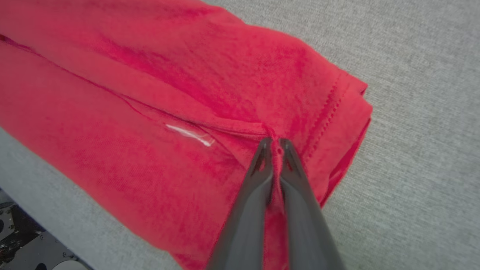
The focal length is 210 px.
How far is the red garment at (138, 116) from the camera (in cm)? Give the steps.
Real size ≈ 13.4 cm
Opposite edges: (88, 193), (212, 5)
Size in pixels = √((212 − 88)² + (193 − 5)²) = 225 px
Depth = focal length × real size ÷ size in pixels = 210 × 13.4 ÷ 225 = 12.5 cm
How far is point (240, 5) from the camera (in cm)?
14.0
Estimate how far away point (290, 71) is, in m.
0.11
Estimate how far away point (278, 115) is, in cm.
11.0
